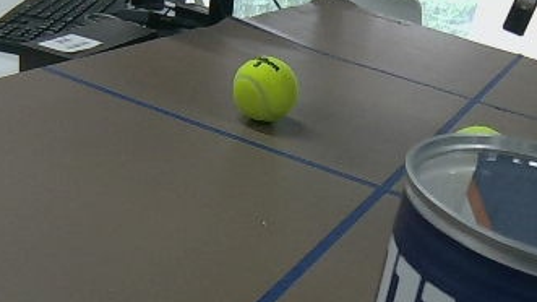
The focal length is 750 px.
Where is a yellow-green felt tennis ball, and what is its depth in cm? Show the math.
Position in the image: (266, 81)
Edges: (234, 89), (297, 89)
Size in the image = 297 - 234 = 63 px
Actual size ~ 6.5 cm
Distance from the camera = focal length * actual size / size in the image = 750 * 6.5 / 63 = 77.4 cm
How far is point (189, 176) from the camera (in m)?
0.649
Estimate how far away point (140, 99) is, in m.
0.782
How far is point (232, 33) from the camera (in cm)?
109.1
